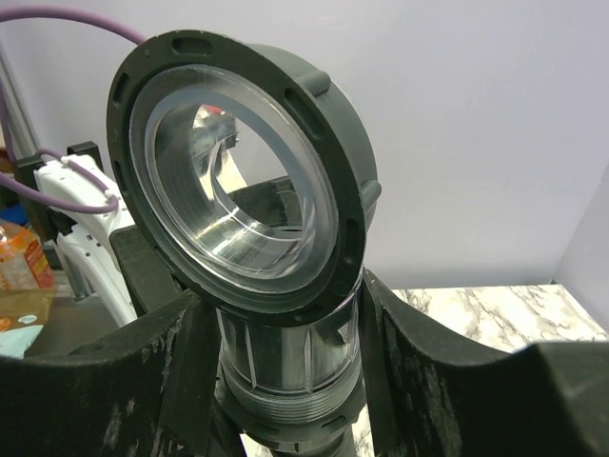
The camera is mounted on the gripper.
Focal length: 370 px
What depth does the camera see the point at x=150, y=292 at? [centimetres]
17.8 centimetres.
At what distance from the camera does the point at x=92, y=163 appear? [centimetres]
44.1 centimetres.
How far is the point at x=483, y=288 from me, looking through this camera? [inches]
32.0 inches.
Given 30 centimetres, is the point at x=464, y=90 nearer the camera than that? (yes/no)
No.
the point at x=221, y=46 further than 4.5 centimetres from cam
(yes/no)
Yes.
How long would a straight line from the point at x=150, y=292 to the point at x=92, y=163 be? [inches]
13.3 inches.
